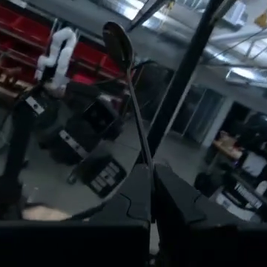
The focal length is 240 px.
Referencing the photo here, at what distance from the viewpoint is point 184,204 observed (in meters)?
0.07

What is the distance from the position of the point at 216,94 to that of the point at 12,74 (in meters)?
4.44

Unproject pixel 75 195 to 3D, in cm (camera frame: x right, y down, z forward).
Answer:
(-67.7, 71.9, 277.6)

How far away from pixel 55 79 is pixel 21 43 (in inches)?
84.74

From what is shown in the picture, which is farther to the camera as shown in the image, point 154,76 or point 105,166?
point 154,76

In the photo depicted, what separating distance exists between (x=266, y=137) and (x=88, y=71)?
151.56 inches

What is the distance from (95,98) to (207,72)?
5.79 metres

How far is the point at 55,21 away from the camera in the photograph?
14.397 feet

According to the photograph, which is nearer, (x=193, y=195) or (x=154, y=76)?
(x=193, y=195)

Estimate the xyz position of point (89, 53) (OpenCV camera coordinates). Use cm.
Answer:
(-82.0, -147.8, 445.6)

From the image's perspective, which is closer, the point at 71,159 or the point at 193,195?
the point at 193,195

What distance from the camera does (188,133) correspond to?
5.89 m

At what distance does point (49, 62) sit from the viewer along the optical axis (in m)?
2.58

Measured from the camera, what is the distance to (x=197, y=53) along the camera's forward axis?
65.4cm

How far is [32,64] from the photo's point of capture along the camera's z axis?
14.064 feet

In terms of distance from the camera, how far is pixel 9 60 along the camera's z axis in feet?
13.50

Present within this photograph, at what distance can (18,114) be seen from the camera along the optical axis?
674 mm
